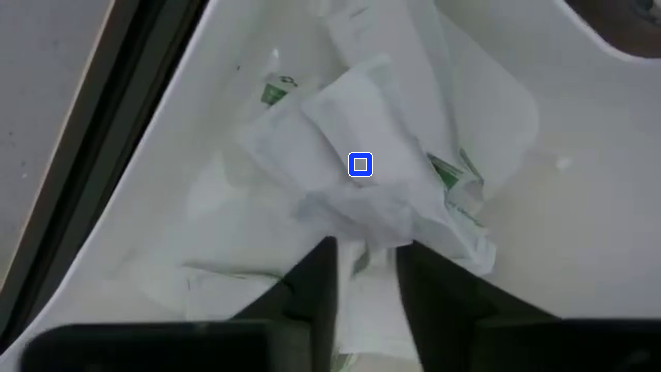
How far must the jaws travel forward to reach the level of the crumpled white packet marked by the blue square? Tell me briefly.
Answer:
About 1.2 cm.
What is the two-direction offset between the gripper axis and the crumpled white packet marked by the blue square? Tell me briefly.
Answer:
0.1 cm to the left and 2.5 cm up, roughly.
